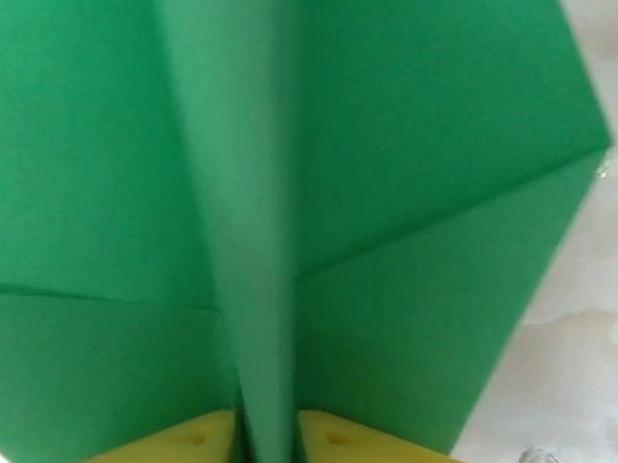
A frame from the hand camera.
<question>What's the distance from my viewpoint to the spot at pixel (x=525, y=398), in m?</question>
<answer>0.10m</answer>
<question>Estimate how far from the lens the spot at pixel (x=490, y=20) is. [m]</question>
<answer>0.08m</answer>
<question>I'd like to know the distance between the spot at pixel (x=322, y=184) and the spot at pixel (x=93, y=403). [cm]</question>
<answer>6cm</answer>
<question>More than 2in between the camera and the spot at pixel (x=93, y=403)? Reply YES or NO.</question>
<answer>YES</answer>
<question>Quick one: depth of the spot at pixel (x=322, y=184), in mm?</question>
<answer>86mm</answer>
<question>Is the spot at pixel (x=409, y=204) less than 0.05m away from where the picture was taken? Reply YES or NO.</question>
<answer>NO</answer>
